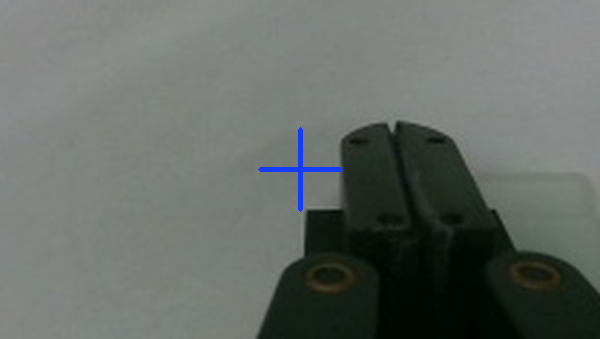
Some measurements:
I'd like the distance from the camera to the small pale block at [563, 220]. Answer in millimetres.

109

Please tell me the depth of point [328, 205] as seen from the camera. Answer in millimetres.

115

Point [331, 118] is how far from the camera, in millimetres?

126

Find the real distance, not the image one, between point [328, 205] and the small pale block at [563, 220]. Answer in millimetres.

42

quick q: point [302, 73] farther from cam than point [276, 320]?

yes

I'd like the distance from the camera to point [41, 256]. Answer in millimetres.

133

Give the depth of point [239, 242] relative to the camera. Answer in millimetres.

125

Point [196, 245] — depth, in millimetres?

126

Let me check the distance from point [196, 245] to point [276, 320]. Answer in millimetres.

62

